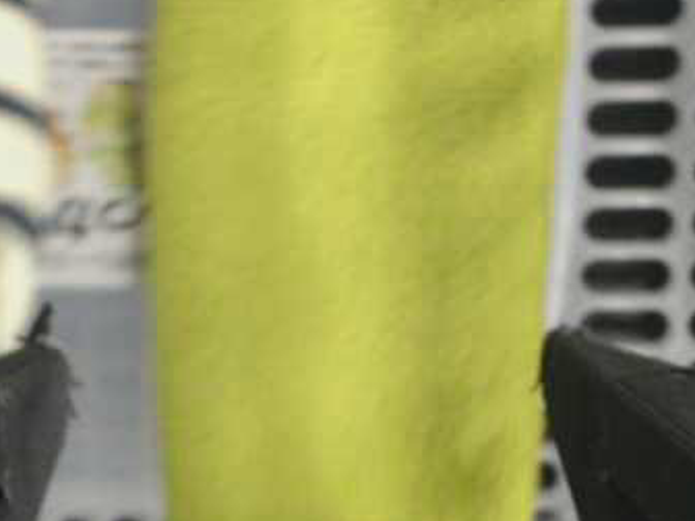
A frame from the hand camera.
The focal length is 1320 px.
Q: What is the direct line distance between point (280, 393) and point (133, 201) (centimetres)? No need to be exact.
A: 5 centimeters.
